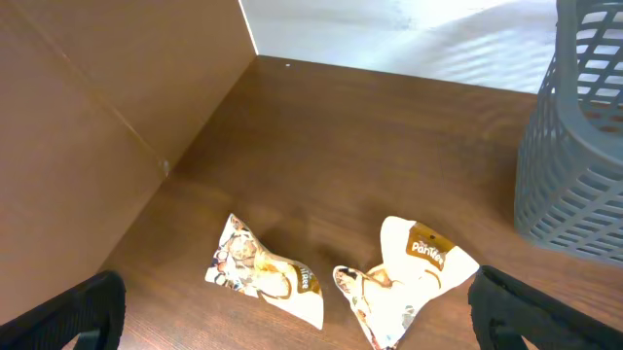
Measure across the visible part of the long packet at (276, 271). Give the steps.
Actual span ≈ 18.0 cm
Endpoints: (219, 247), (321, 291)
Span in pixels = √((321 − 219)² + (291 − 247)²) = 111 px
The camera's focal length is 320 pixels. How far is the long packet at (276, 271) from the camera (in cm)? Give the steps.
Distance from the camera = focal length × actual span ÷ span in pixels = 320 × 18.0 ÷ 111 = 51.9 cm
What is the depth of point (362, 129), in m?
0.676
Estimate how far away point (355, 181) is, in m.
0.610
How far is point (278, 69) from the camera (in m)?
0.836
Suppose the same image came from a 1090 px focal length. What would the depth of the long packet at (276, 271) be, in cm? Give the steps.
Distance from the camera = focal length × actual span ÷ span in pixels = 1090 × 18.0 ÷ 111 = 176.8 cm
